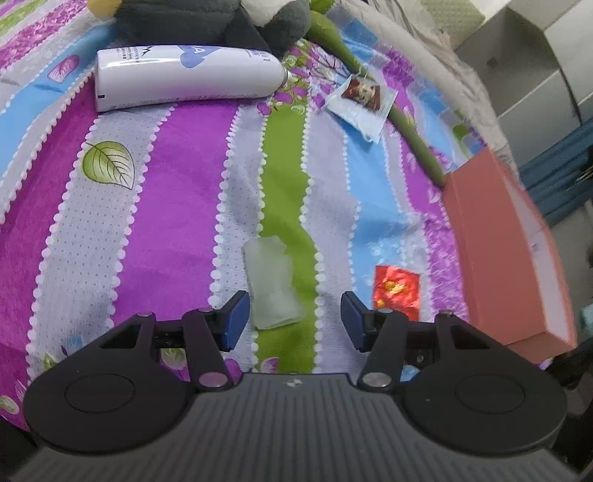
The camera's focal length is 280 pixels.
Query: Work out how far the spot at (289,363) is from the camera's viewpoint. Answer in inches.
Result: about 7.2 in
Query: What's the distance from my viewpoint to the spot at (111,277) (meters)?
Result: about 0.145 m
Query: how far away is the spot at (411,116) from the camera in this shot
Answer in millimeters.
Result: about 502 mm
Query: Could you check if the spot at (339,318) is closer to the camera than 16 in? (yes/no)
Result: yes
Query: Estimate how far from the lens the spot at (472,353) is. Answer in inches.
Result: about 2.4 in
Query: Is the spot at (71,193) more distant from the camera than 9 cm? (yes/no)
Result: yes
